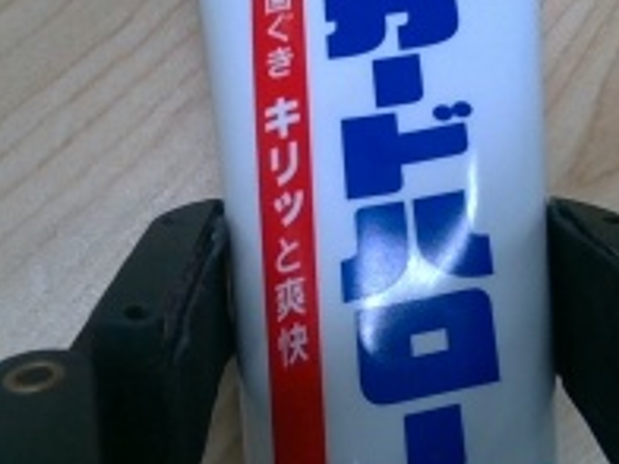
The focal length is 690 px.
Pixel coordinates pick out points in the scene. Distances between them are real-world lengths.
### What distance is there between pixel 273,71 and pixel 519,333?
4.5 cm

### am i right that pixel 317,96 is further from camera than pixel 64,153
no

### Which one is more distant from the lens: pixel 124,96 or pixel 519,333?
pixel 124,96

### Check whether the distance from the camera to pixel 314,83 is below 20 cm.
yes

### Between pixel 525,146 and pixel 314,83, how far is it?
2.8 cm

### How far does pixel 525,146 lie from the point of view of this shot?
8.7 cm

